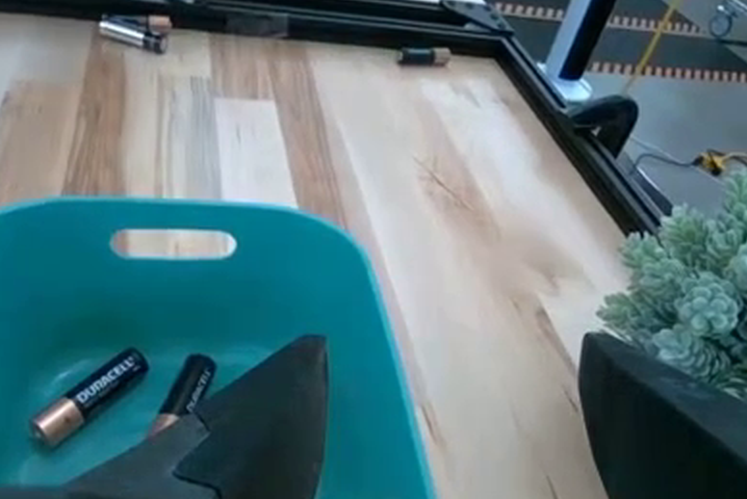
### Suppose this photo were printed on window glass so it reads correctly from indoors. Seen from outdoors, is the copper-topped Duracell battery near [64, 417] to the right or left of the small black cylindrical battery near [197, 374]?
Right

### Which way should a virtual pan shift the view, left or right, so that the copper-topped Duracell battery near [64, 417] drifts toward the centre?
Left

